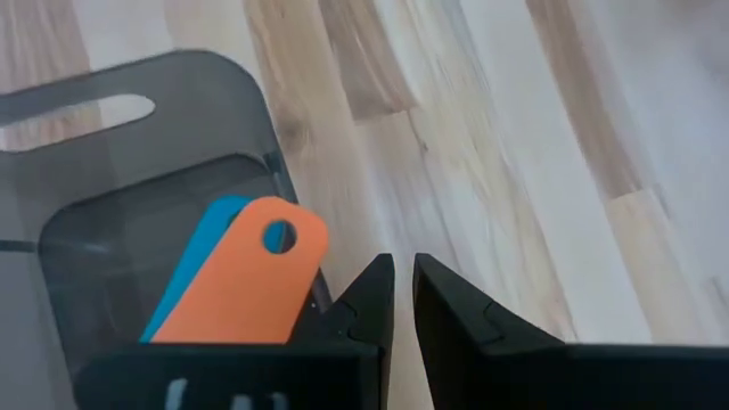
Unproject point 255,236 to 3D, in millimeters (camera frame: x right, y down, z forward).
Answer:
(-34, 9, 109)

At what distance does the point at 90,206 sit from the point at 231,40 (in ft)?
0.385

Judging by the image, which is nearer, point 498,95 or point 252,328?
point 252,328

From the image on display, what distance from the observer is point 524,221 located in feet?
0.684

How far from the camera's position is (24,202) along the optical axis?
18.5cm

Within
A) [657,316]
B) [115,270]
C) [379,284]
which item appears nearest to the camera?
[379,284]

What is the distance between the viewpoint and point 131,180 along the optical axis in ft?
0.627

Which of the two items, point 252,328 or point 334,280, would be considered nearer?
point 252,328

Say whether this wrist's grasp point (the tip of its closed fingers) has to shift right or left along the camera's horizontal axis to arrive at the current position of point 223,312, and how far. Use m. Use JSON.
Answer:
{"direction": "left", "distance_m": 0.051}

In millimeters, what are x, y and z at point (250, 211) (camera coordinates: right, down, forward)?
(-36, 2, 111)

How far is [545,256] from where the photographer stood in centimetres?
20.6

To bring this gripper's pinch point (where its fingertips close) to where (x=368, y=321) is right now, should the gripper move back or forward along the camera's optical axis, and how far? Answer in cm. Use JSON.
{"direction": "back", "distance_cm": 4.4}

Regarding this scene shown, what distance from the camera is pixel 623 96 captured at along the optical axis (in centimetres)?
22.7

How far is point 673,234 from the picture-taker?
21.5 centimetres

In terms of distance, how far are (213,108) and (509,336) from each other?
0.193 m

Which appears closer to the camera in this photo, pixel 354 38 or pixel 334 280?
pixel 334 280

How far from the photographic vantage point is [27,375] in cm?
17.3

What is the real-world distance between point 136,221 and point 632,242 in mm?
274

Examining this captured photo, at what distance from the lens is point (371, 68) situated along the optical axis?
21.5 centimetres

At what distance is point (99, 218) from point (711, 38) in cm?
38.2

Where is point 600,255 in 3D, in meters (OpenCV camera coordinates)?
(0.132, 0.029, 0.209)

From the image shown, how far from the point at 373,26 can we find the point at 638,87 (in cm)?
17.0

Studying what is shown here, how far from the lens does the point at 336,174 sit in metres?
0.203

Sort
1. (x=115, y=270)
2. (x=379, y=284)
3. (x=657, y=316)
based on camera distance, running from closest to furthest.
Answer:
(x=379, y=284) < (x=115, y=270) < (x=657, y=316)

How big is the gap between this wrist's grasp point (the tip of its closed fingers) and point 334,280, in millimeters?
92

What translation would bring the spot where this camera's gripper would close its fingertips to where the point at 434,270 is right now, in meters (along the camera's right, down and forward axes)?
(0.006, -0.002, -0.017)

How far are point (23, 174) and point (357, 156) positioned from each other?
172mm
